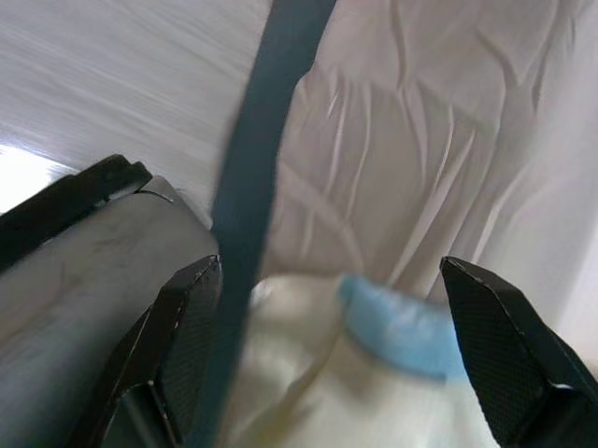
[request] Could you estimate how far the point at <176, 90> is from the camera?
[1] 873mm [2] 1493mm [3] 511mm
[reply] [3]
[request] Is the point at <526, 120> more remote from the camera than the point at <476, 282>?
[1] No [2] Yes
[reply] [2]
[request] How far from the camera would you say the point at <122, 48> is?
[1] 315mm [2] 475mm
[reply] [2]
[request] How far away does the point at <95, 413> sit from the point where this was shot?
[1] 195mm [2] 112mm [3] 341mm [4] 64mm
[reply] [4]
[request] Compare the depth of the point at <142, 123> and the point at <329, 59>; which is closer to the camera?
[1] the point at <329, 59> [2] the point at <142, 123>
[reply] [1]
